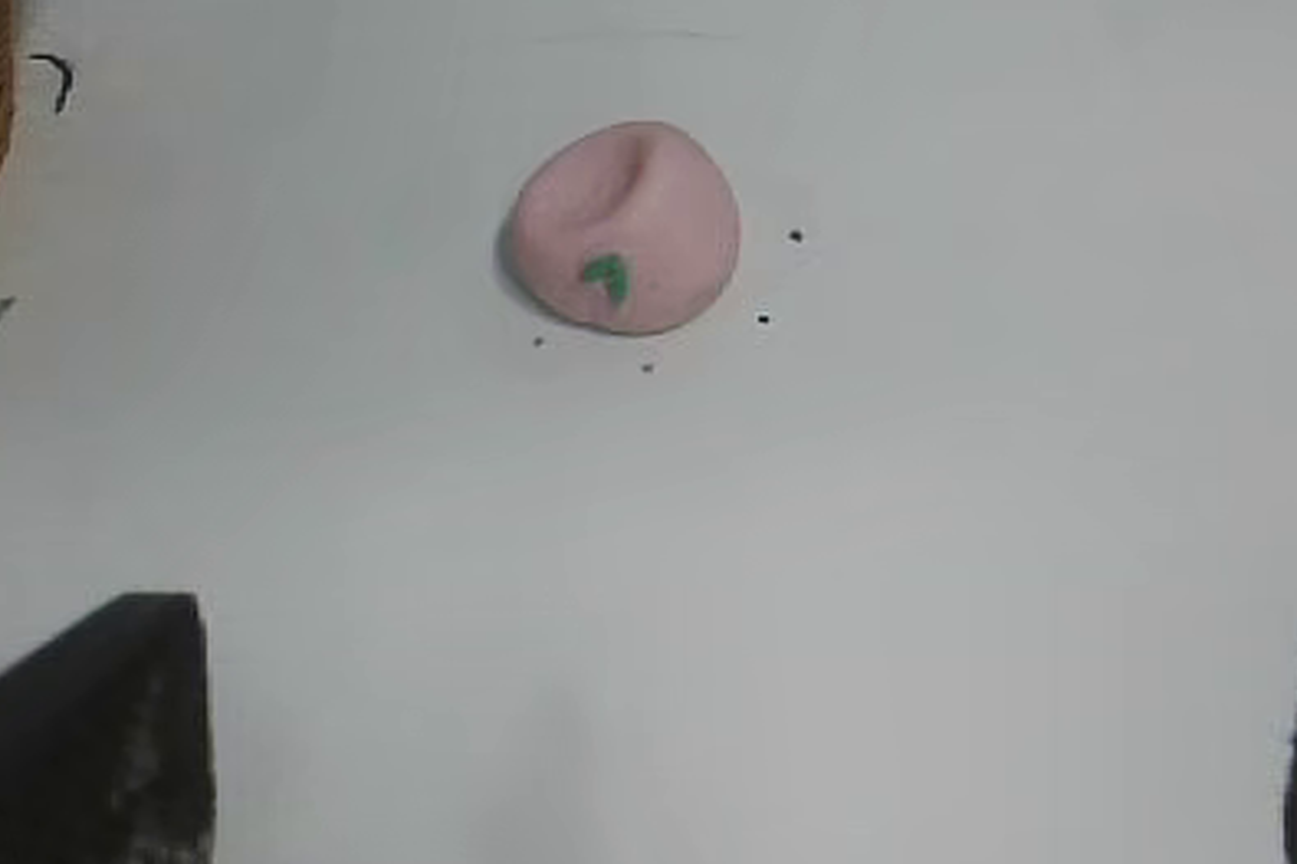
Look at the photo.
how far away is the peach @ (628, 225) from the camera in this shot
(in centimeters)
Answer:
about 46.1 cm
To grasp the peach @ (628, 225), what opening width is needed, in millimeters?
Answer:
about 64 mm
